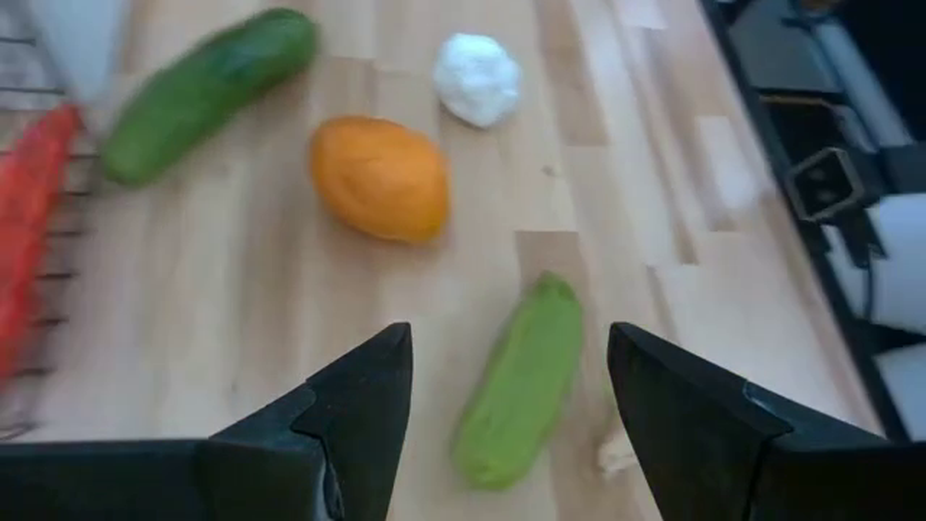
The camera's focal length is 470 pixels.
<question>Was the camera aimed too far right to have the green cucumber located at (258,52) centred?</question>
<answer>yes</answer>
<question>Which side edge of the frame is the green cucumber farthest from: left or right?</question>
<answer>right</answer>
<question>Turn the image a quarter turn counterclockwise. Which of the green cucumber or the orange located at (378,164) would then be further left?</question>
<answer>the green cucumber</answer>
